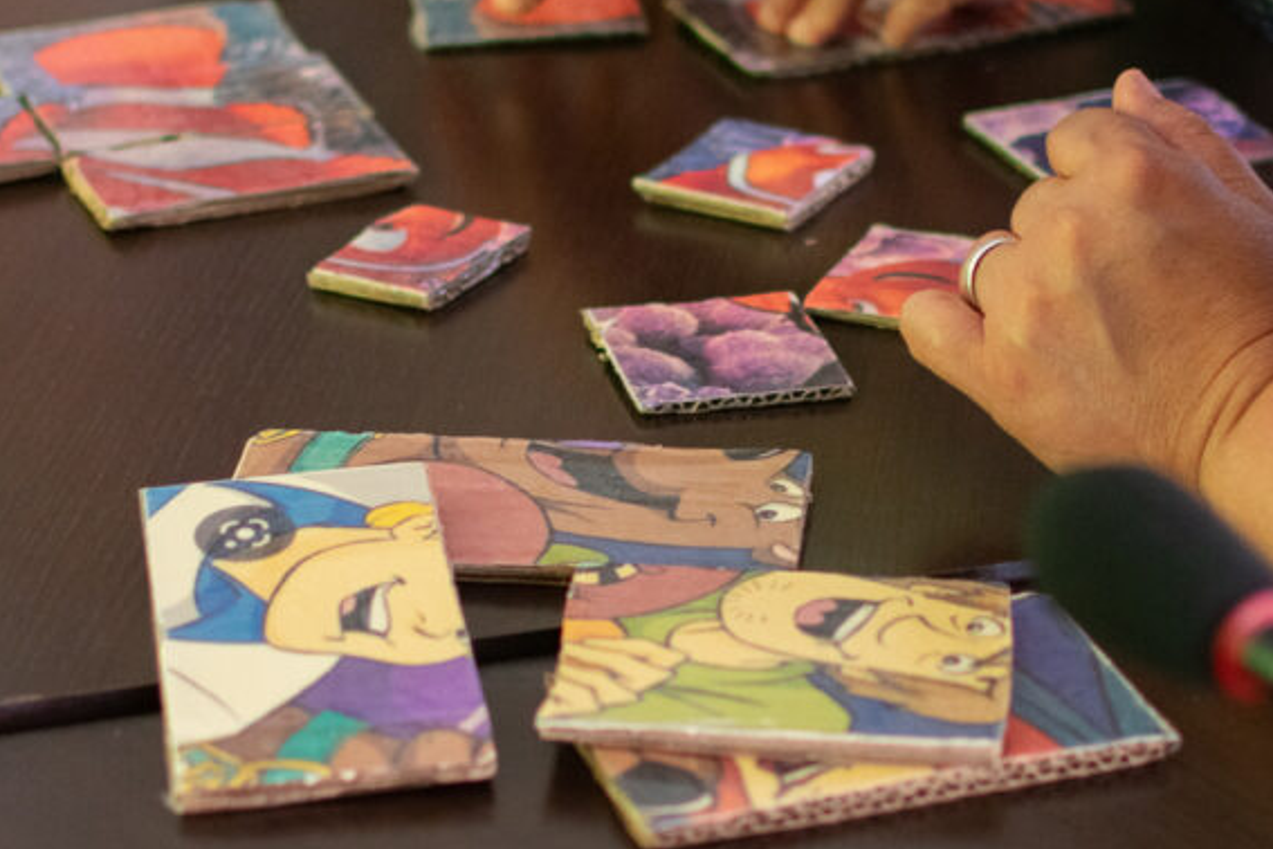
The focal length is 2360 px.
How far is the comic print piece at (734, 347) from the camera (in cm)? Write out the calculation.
Edge pixels: (581, 315), (854, 392)
Real span ≈ 10.6 cm
Span in pixels = √((854 - 581)² + (392 - 315)²) = 284 px
Distance = focal length · real span / span in pixels = 2360 · 10.6 / 284 = 88.1 cm
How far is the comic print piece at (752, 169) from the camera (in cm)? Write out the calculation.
Edge pixels: (633, 188), (872, 151)
Real span ≈ 10.5 cm
Span in pixels = √((872 - 633)² + (188 - 151)²) = 242 px
Distance = focal length · real span / span in pixels = 2360 · 10.5 / 242 = 102.4 cm
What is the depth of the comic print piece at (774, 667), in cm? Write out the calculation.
Edge pixels: (559, 646), (1013, 673)
Real span ≈ 13.2 cm
Span in pixels = √((1013 - 559)² + (673 - 646)²) = 455 px
Distance = focal length · real span / span in pixels = 2360 · 13.2 / 455 = 68.5 cm
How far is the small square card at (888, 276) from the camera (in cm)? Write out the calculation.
Edge pixels: (805, 308), (973, 240)
Real span ≈ 7.2 cm
Span in pixels = √((973 - 805)² + (308 - 240)²) = 181 px
Distance = focal length · real span / span in pixels = 2360 · 7.2 / 181 = 93.9 cm
